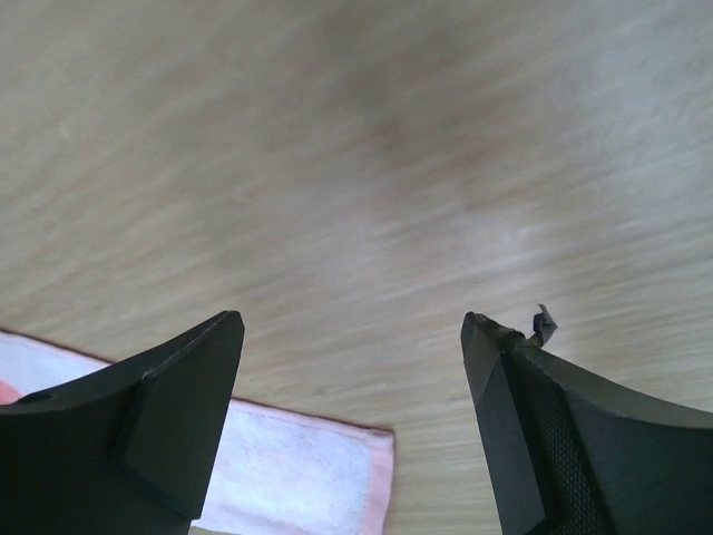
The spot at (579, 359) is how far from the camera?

Roughly 0.213m.

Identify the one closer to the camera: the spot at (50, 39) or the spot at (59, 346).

The spot at (50, 39), by the look of it.

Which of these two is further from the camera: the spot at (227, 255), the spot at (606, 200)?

The spot at (227, 255) is farther.

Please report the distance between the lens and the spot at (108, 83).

The depth is 0.205m.

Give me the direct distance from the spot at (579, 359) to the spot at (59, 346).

Roughly 0.348m in a straight line.

